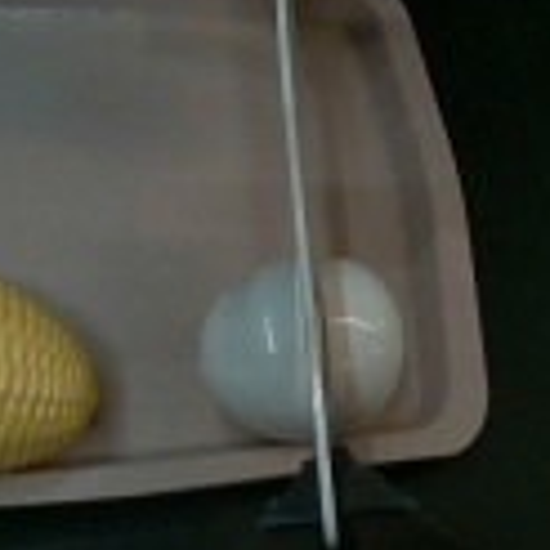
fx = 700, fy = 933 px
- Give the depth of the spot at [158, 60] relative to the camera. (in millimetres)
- Around 229 millimetres
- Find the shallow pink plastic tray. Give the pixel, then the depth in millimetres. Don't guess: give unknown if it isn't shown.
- [145, 20], 235 millimetres
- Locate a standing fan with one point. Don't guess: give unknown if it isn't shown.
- unknown
